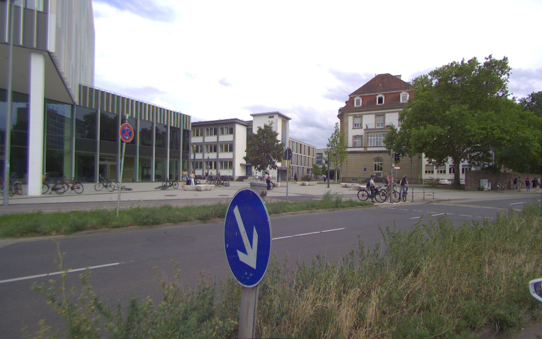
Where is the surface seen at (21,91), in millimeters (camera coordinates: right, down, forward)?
(-22412, -6824, 24732)

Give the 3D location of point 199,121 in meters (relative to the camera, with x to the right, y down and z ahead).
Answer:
(-14.71, -9.66, 55.39)

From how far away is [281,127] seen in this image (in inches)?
2218

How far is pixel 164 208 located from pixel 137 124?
3018 cm

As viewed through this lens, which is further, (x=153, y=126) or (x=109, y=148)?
(x=153, y=126)

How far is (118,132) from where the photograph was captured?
9.13m

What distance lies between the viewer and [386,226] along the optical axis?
330 inches

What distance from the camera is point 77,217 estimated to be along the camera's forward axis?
8.18m

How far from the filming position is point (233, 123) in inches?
2068

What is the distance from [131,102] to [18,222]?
31004mm

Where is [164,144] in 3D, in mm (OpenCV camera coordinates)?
(-15503, -3754, 39859)

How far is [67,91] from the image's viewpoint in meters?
25.2

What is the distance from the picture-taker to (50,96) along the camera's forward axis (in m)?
26.4

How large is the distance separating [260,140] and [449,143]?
93.3ft

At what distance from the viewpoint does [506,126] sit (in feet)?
97.2

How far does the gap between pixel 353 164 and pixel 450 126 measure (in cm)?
2358

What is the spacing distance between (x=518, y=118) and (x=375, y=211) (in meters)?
30.8

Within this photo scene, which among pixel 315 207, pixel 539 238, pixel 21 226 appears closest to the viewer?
pixel 539 238

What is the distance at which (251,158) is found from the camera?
80.1ft

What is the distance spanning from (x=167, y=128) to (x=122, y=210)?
1260 inches

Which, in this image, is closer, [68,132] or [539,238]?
[539,238]

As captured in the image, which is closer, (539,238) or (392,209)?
(539,238)

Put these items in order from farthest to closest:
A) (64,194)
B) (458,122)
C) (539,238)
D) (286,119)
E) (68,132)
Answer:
(286,119) → (458,122) → (68,132) → (64,194) → (539,238)
